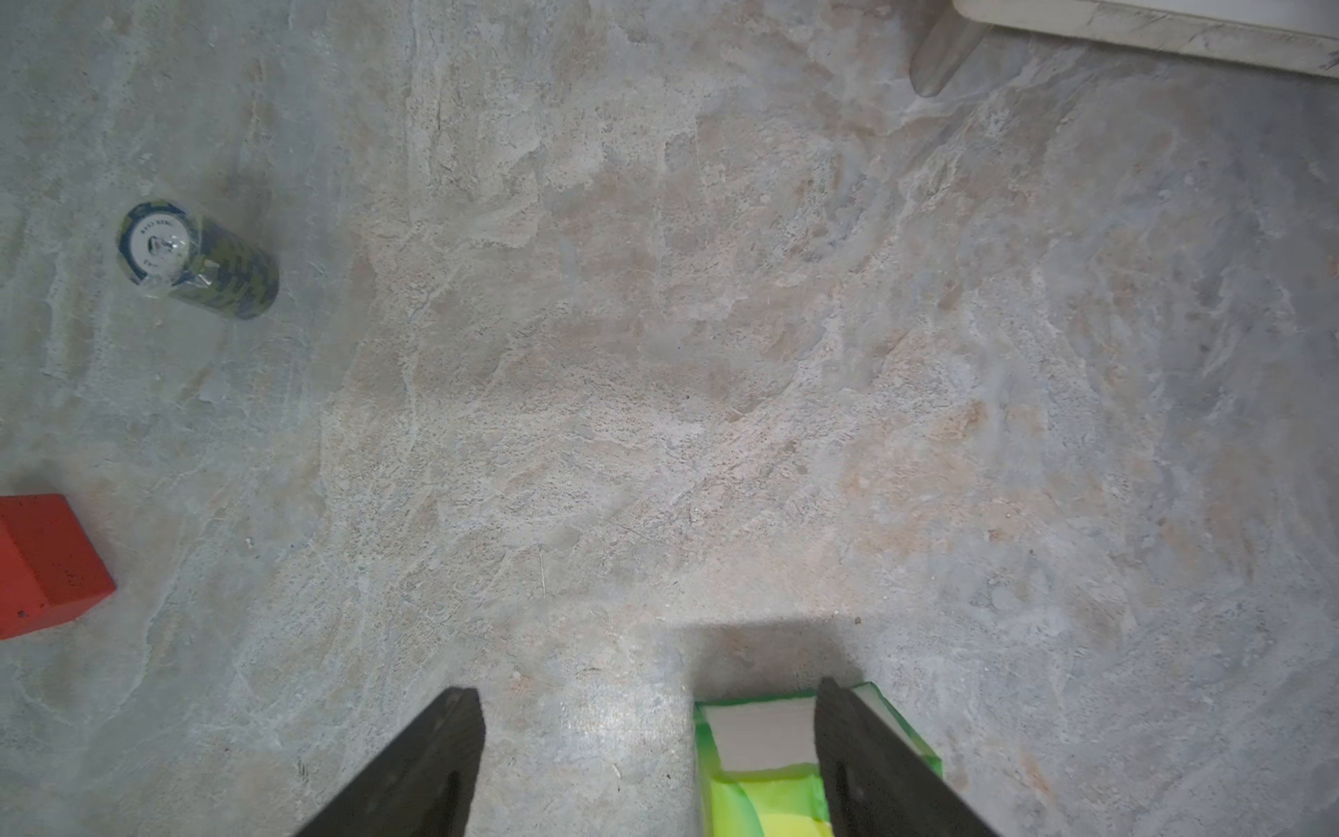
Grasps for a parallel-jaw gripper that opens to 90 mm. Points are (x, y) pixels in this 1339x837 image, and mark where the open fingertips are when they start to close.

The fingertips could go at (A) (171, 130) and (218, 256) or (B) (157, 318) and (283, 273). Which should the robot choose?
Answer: B

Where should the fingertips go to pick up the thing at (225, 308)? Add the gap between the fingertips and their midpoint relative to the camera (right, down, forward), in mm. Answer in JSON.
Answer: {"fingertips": [[186, 333], [236, 208]], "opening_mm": 62, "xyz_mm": [-217, -77, 230]}

